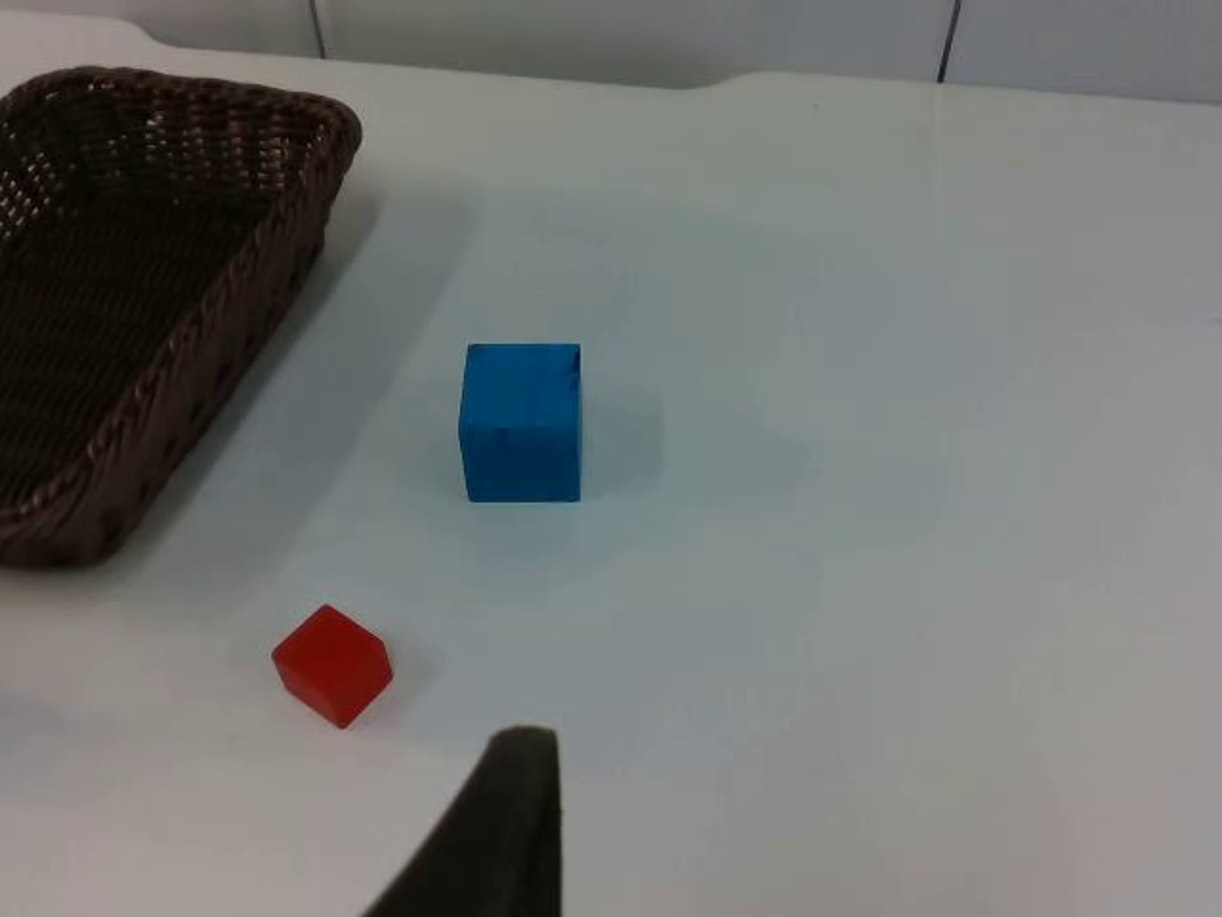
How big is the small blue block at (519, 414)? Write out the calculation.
True span ≈ 6.8 cm
Edges: (519, 344), (519, 501)
Span in the image = 501 − 344 = 157 px
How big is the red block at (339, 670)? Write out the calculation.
True span ≈ 3.8 cm
Edges: (298, 628), (369, 700)
Span in the image = √((369 − 298)² + (700 − 628)²) = 101 px
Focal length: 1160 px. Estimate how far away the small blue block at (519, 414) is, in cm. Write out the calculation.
Distance from the camera = focal length × true span / span in the image = 1160 × 6.8 / 157 = 50.2 cm
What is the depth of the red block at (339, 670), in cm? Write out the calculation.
Distance from the camera = focal length × true span / span in the image = 1160 × 3.8 / 101 = 43.6 cm
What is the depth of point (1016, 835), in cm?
41.0
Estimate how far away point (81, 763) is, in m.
0.430
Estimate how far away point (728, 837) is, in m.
0.409
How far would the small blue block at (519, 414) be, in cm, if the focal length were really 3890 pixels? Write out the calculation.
Distance from the camera = focal length × true span / span in the image = 3890 × 6.8 / 157 = 168.5 cm
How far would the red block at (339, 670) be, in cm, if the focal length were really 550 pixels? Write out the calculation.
Distance from the camera = focal length × true span / span in the image = 550 × 3.8 / 101 = 20.7 cm
